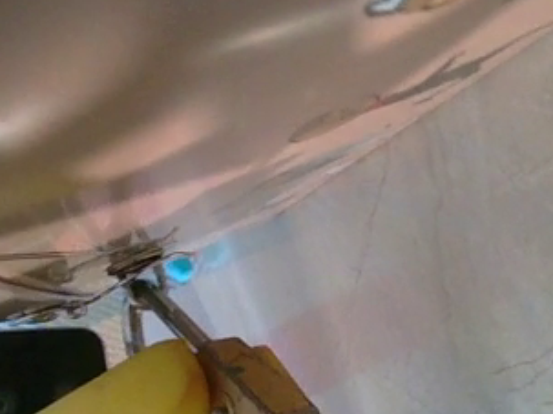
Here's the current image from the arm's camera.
larger camera distance the surface at (376, 208) or the surface at (499, 258) ... the surface at (376, 208)
the surface at (387, 329) minus the surface at (510, 168) depth ... 3 inches
the surface at (528, 119) camera depth ... 4 inches
